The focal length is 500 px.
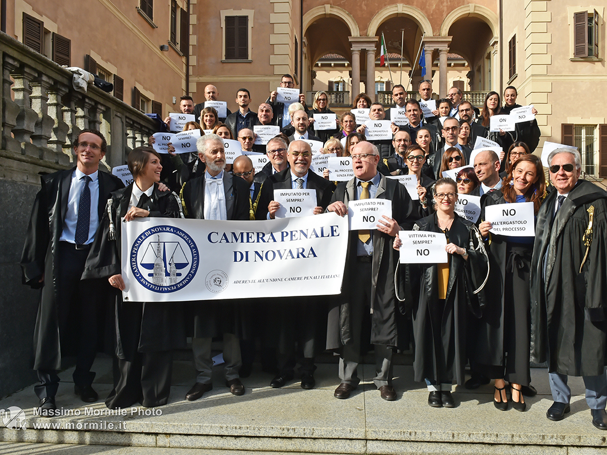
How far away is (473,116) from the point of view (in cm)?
833

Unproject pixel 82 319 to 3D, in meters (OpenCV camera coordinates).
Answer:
(-1.99, 0.83, 4.51)

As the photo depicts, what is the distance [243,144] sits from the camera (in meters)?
7.01

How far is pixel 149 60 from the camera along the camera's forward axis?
16.1 meters

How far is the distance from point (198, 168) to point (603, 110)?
57.8 feet

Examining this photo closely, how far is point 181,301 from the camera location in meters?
4.47

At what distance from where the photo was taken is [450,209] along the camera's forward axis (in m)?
4.36

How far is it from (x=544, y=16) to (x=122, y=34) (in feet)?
49.5

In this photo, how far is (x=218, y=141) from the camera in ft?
15.6

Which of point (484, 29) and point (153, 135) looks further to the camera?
point (484, 29)

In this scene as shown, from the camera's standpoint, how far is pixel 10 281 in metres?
4.67

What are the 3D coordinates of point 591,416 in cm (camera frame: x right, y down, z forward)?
(243, 160, 413)

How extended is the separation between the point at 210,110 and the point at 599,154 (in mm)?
16513

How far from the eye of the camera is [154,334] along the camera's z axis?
4.34m

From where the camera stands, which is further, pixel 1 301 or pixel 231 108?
pixel 231 108

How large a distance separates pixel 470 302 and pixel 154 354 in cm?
280

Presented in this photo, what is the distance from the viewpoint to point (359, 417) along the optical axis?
4058 millimetres

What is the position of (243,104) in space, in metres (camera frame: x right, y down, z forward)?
(-1.03, -2.10, 8.49)

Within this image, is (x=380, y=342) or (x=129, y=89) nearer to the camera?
(x=380, y=342)

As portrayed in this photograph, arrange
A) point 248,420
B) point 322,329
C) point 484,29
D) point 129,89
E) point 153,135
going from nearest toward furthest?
1. point 248,420
2. point 322,329
3. point 153,135
4. point 129,89
5. point 484,29

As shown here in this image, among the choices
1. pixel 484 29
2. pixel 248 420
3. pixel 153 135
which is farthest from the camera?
pixel 484 29

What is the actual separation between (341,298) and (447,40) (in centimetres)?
2285

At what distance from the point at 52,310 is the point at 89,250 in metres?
0.59
